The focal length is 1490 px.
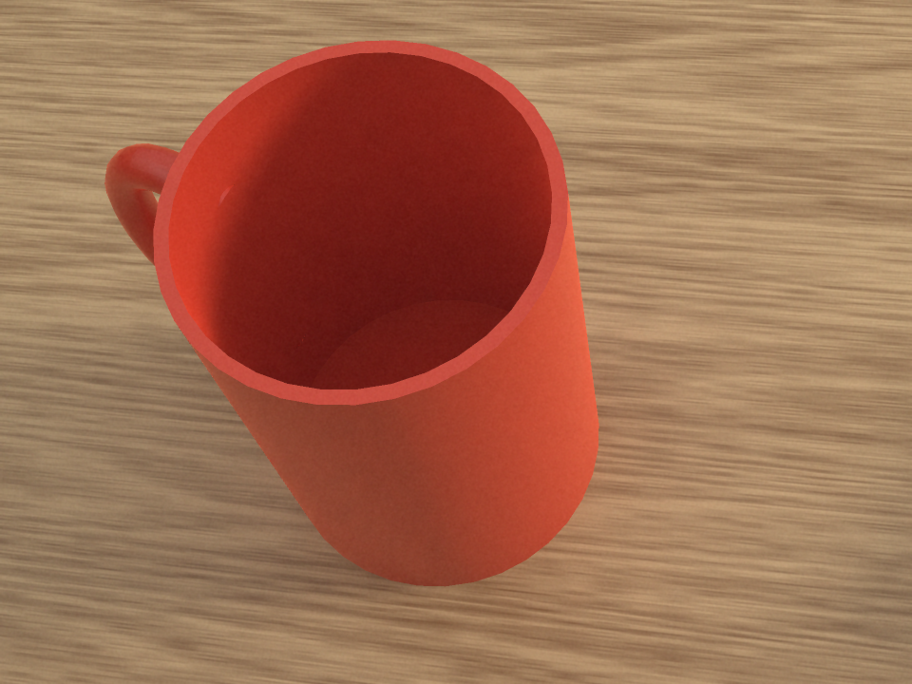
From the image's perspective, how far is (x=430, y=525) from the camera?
0.325m

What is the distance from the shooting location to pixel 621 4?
1.422ft

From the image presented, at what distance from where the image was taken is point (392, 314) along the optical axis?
394mm

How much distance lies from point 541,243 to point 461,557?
0.246 feet

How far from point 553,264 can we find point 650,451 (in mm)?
113

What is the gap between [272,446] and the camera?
30.4cm

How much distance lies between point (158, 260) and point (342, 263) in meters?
0.086

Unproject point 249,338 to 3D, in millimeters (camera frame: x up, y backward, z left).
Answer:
(1, -340, 47)

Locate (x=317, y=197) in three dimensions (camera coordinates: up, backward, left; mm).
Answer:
(33, -338, 31)

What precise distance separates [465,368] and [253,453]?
13.6 centimetres

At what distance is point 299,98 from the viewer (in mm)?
307

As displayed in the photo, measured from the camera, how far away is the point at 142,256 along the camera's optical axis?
0.418 m

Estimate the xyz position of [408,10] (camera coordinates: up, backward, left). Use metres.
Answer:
(0.098, -0.443, 0.014)

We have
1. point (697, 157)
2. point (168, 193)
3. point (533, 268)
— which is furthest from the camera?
point (697, 157)

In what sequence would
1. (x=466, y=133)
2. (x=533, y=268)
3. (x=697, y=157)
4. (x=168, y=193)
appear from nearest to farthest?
(x=168, y=193) → (x=466, y=133) → (x=533, y=268) → (x=697, y=157)

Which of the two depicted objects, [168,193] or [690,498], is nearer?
[168,193]

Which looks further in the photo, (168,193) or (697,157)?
(697,157)

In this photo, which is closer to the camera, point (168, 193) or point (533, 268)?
point (168, 193)

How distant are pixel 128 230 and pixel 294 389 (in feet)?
0.327

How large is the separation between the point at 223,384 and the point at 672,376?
0.139 metres

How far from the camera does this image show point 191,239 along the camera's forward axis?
0.300 m

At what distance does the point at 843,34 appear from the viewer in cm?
41.8

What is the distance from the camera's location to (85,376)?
404 mm
